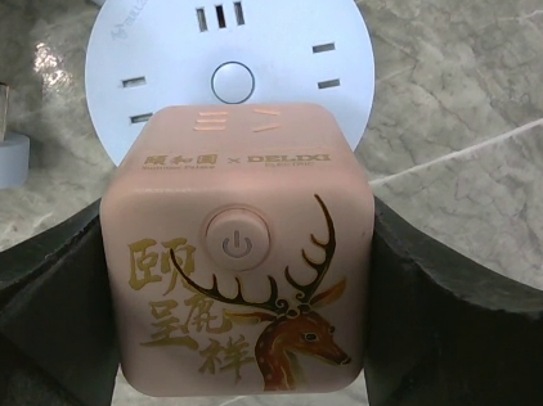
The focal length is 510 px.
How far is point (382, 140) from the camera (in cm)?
21.3
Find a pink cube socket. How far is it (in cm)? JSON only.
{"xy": [238, 264], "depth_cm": 10.3}
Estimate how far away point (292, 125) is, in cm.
12.9
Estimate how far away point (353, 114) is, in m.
0.178
